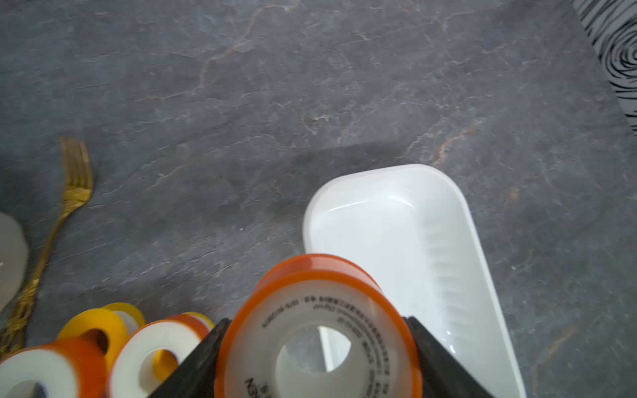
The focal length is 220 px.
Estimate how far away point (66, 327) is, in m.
0.20
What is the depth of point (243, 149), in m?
0.27
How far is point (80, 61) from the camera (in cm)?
26.4
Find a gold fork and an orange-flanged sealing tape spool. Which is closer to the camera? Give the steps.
Gold fork: pixel (78, 174), depth ≈ 23.6 cm
Orange-flanged sealing tape spool: pixel (315, 292), depth ≈ 7.7 cm
Comparison: 7.7 < 23.6
Closer to the camera: orange-flanged sealing tape spool
